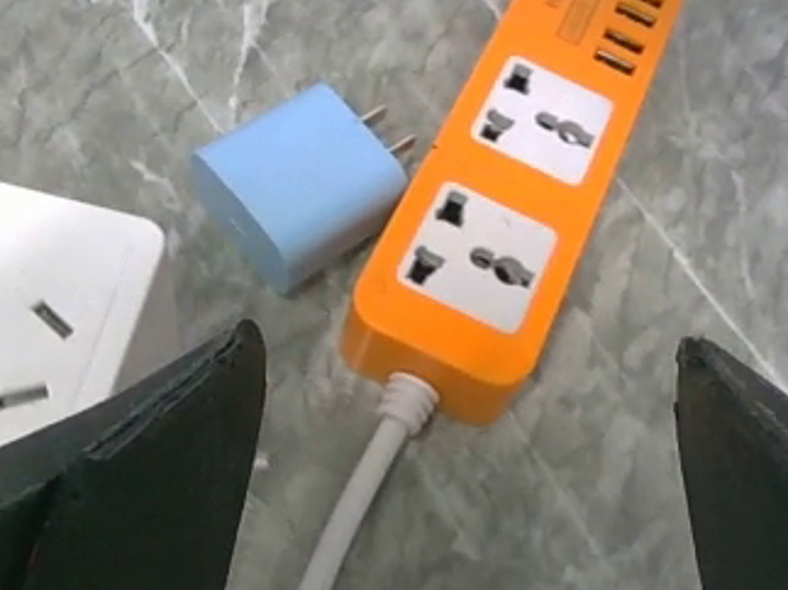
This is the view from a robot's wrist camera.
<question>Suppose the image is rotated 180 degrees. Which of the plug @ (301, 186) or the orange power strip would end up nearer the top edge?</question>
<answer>The orange power strip</answer>
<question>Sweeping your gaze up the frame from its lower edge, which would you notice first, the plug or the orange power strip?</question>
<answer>The orange power strip</answer>
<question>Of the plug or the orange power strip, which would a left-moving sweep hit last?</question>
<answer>The plug</answer>
